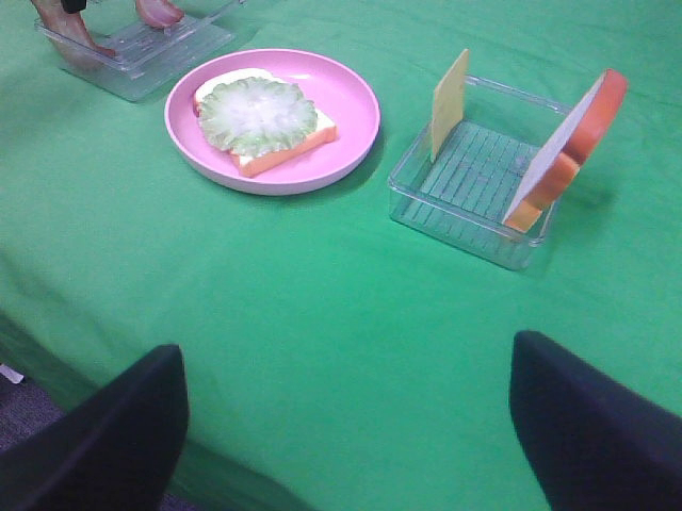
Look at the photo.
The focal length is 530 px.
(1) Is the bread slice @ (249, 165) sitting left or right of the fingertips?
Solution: Left
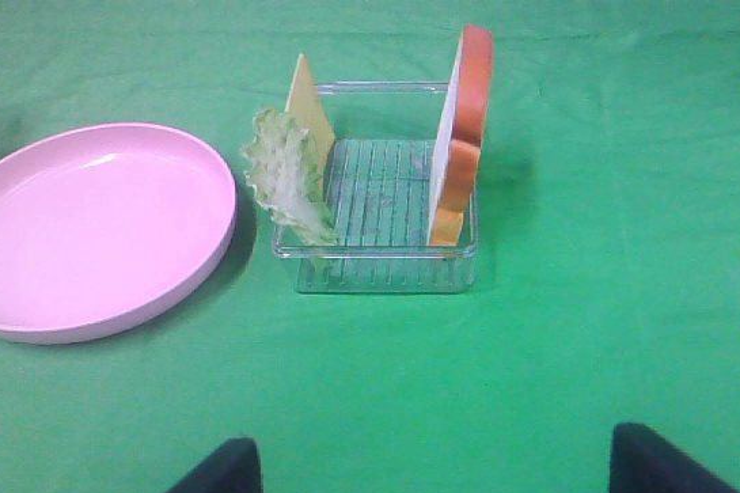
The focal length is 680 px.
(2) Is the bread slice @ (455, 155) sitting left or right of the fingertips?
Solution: Right
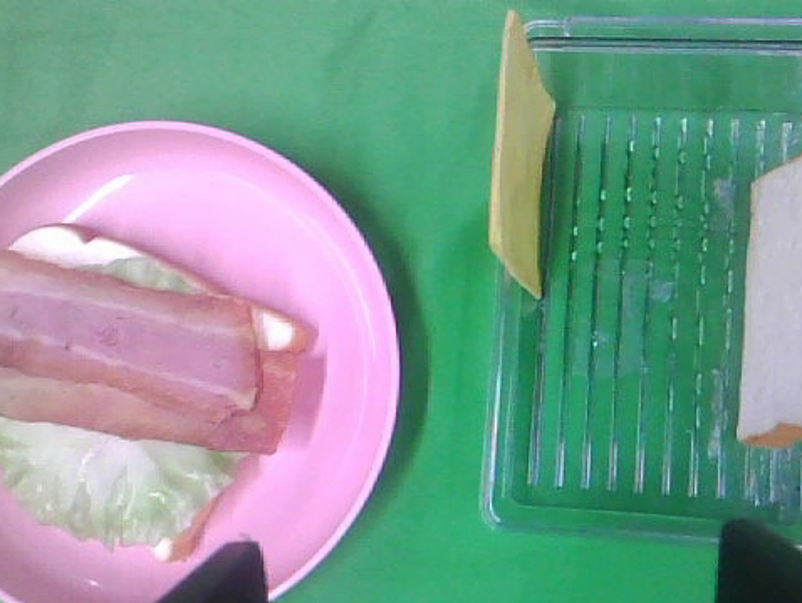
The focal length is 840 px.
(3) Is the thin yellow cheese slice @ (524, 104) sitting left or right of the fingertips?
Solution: Right
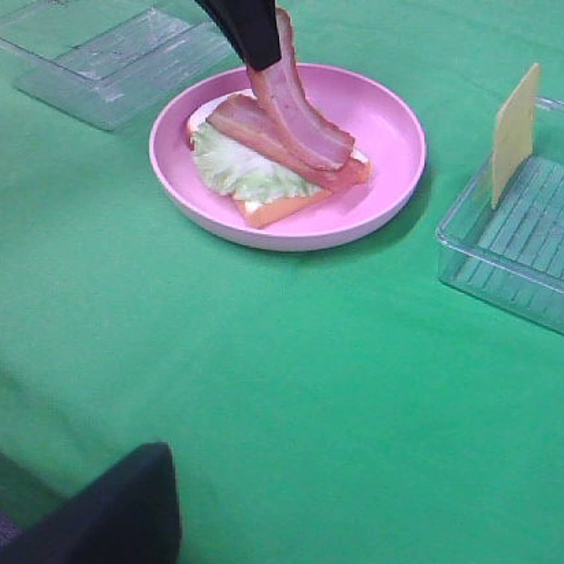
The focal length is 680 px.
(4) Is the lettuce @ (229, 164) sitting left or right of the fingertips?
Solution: Left
